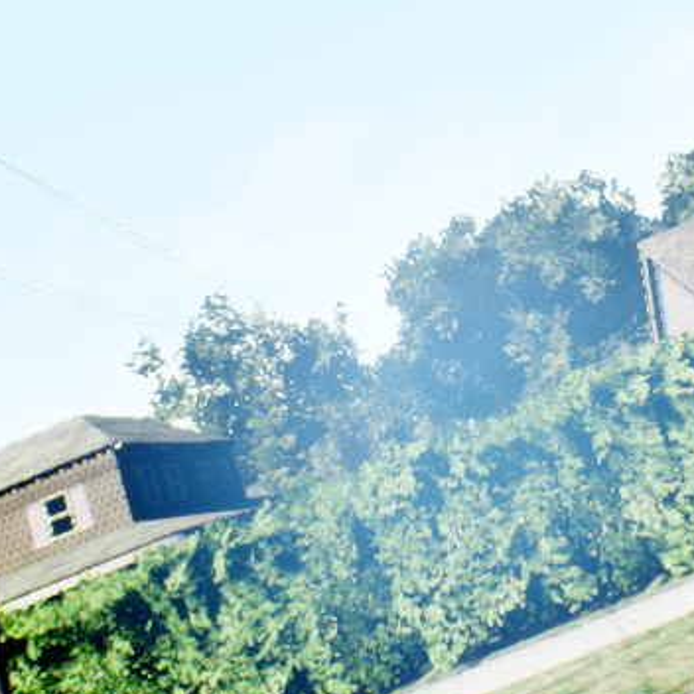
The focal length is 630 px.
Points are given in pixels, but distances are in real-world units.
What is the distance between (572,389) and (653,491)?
1.88 metres

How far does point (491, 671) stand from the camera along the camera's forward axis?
836cm

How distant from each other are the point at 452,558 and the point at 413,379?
4853cm

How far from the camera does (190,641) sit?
32.9 feet

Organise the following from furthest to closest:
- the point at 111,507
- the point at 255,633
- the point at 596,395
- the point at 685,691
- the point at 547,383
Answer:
1. the point at 547,383
2. the point at 111,507
3. the point at 255,633
4. the point at 596,395
5. the point at 685,691

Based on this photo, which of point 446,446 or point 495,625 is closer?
point 446,446

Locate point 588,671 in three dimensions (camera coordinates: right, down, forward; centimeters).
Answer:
(274, 362, 695)

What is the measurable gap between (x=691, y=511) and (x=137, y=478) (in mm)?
21399

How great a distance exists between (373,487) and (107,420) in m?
21.9

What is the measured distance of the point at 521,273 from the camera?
6205cm

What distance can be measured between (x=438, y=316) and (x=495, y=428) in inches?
1756

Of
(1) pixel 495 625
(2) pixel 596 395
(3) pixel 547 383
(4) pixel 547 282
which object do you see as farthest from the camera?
(4) pixel 547 282

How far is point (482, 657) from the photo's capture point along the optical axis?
29.7 feet

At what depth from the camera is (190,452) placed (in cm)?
3035

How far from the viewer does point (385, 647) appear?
951cm

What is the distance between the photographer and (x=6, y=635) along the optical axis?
11.2 meters

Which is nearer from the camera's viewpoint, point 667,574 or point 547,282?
point 667,574

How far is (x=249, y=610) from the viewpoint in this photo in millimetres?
10134

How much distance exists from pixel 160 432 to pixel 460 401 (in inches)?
1267

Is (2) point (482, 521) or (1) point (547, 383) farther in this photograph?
(1) point (547, 383)

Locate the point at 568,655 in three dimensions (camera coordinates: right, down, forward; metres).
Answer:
(2.78, 3.79, 7.68)

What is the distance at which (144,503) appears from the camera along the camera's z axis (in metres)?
25.5

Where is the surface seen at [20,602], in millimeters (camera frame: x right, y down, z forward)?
(-9773, 7779, 21528)
